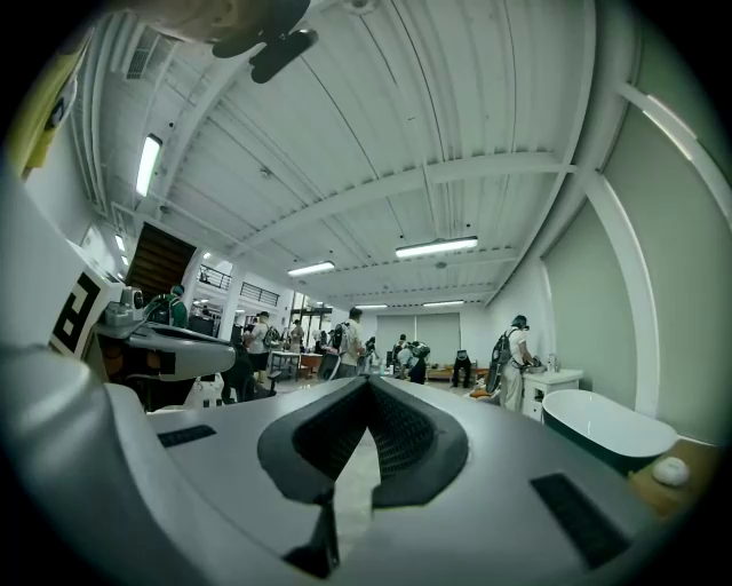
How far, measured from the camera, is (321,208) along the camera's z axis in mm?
2059

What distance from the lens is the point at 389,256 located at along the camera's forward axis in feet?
11.126

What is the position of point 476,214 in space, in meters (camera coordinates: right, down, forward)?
(1.531, -1.076, 2.061)

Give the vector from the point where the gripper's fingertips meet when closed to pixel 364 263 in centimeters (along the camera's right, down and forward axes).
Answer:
(-4.5, -66.5, 365.3)

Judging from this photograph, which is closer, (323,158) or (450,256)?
(323,158)

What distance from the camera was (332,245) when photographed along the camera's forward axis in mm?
3115

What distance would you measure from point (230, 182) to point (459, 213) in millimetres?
3093

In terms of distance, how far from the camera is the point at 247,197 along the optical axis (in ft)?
6.445

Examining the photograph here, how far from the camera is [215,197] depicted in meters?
1.861

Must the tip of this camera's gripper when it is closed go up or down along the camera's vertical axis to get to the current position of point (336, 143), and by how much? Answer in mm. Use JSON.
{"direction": "up", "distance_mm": 1483}

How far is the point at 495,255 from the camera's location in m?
2.730

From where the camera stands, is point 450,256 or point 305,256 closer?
point 450,256

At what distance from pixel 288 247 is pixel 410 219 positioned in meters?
2.360

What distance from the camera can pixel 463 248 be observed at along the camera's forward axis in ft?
9.525

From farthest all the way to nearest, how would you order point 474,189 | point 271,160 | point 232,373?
point 474,189
point 271,160
point 232,373

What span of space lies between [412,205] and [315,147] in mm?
1336

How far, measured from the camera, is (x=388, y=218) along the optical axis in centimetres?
235.2

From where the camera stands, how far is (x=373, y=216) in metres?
2.358

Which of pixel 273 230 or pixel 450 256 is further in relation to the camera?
pixel 450 256

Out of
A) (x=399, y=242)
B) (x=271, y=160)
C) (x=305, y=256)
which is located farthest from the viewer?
(x=305, y=256)

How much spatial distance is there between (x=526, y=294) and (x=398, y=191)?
3.077 meters

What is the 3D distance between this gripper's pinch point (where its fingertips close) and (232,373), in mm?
1906

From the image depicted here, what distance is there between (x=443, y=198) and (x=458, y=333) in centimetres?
367.6

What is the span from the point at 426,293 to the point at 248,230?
433.9 centimetres

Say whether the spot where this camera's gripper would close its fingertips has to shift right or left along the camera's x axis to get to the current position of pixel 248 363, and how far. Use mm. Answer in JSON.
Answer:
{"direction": "left", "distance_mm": 1108}

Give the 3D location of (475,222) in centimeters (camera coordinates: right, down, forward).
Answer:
(160.2, -102.0, 221.0)

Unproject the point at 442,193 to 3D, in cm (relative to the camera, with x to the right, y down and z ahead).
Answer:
(91.7, -118.9, 184.4)
